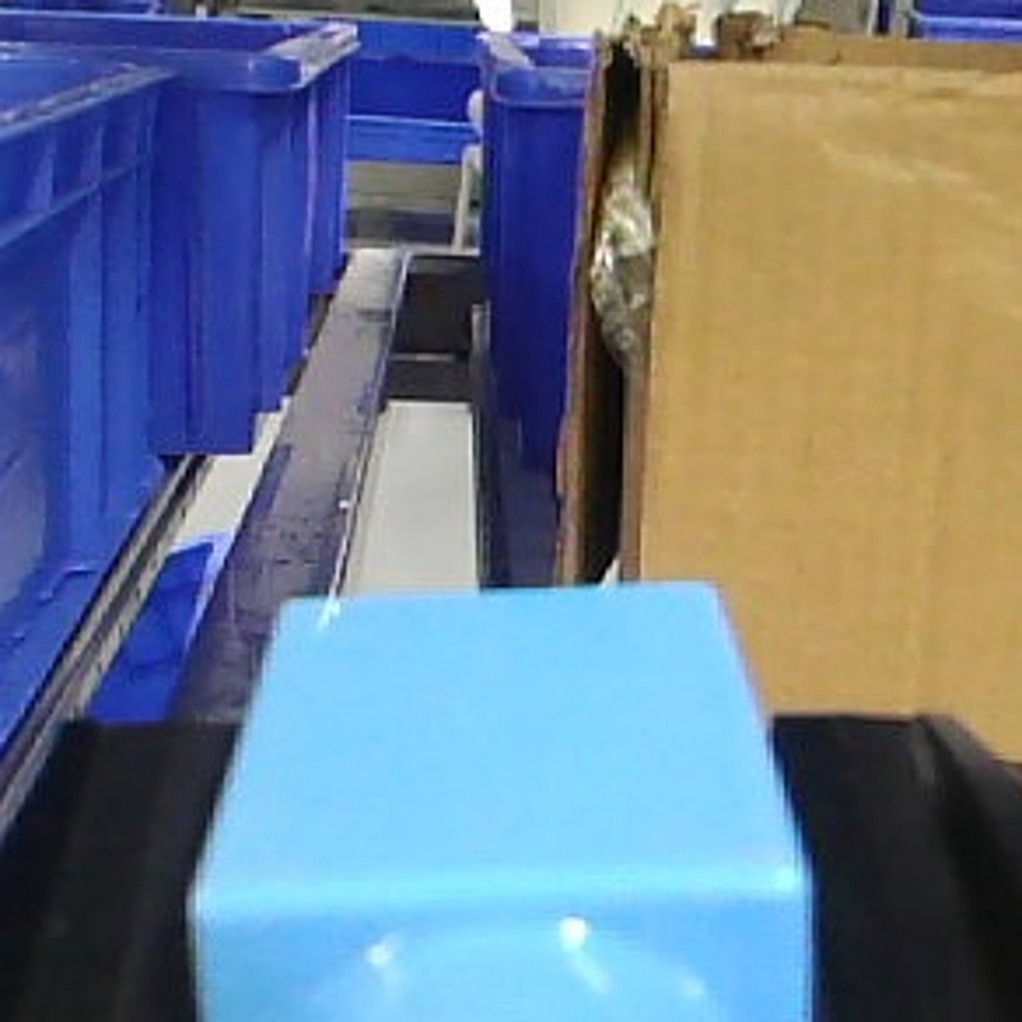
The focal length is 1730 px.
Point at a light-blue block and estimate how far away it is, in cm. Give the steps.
Position in the image: (505, 897)
Edges: (194, 929), (810, 929)
Span in the image = 810 - 194 = 616 px
Actual span ≈ 2.9 cm
Distance = focal length × actual span / span in the image = 1730 × 2.9 / 616 = 8.1 cm
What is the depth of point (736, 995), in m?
0.082
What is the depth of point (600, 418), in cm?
41.6
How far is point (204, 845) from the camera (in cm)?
9.5
